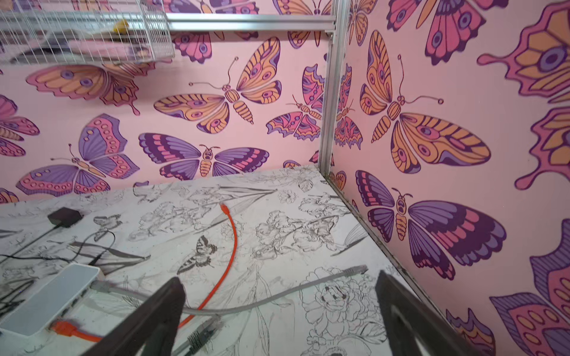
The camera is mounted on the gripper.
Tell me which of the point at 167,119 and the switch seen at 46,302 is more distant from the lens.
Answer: The point at 167,119.
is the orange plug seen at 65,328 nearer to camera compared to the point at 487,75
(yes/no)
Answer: No.
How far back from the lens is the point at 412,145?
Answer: 37.0 cm.
